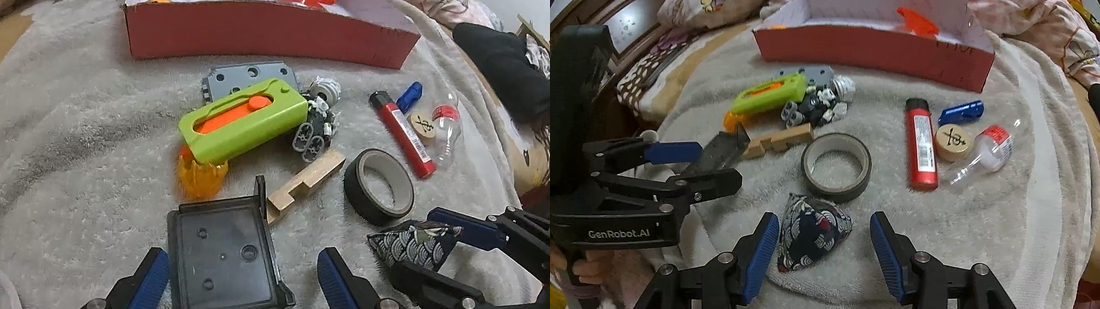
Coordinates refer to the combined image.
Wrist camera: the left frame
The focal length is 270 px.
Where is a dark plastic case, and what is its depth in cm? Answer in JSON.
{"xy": [224, 263], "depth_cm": 11.6}
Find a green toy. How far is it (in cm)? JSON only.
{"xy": [242, 120], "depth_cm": 13.8}
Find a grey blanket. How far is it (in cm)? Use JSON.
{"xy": [69, 158], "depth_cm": 13.4}
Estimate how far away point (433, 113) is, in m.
0.205
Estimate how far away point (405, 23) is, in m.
0.220
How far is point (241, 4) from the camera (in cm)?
15.8
